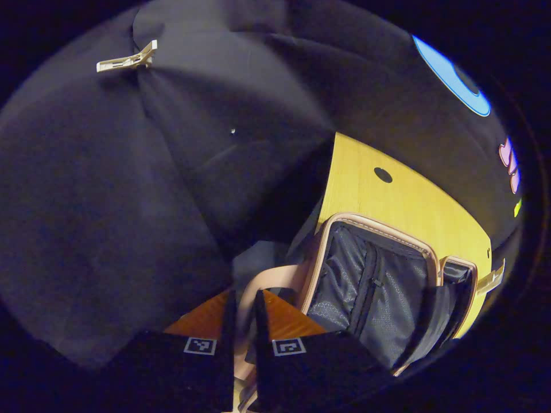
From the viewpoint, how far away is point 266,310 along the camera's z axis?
0.091 metres

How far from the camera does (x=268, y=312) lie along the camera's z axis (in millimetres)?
89

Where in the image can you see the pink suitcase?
(373, 275)

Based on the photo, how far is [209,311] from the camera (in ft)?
0.259

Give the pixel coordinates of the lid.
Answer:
(276, 275)

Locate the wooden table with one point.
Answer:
(396, 201)

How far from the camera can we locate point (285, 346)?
0.173 feet

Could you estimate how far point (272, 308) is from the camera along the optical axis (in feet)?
0.312

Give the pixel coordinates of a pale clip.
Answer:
(127, 62)

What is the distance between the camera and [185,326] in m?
0.059
